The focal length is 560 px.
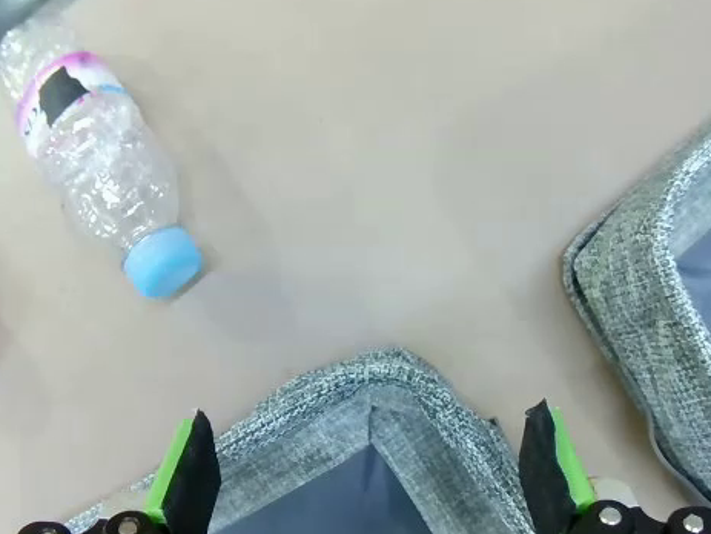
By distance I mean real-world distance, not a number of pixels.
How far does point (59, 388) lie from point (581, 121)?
11.52 inches

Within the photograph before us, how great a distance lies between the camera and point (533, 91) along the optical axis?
24.7 cm

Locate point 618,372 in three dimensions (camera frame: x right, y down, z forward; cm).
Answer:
(11.3, 4.4, 21.8)

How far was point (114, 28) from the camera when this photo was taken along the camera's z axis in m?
0.283

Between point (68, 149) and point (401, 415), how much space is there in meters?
0.186

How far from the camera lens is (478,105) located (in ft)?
0.817

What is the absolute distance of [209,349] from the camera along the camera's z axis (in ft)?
0.819

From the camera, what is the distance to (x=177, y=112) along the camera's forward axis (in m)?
0.269

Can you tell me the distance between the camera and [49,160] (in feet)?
0.740

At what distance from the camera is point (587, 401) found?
225 millimetres

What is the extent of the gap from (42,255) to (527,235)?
247 millimetres

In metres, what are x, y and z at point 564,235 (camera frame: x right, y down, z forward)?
(0.093, -0.014, 0.236)

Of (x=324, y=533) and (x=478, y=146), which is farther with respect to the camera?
(x=478, y=146)

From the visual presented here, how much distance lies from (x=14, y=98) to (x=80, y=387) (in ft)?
0.503

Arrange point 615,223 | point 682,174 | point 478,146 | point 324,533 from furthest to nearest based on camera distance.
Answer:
1. point 478,146
2. point 324,533
3. point 615,223
4. point 682,174

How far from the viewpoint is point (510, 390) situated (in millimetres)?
230

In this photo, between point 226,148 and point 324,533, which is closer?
point 324,533

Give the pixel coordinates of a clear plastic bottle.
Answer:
(92,157)
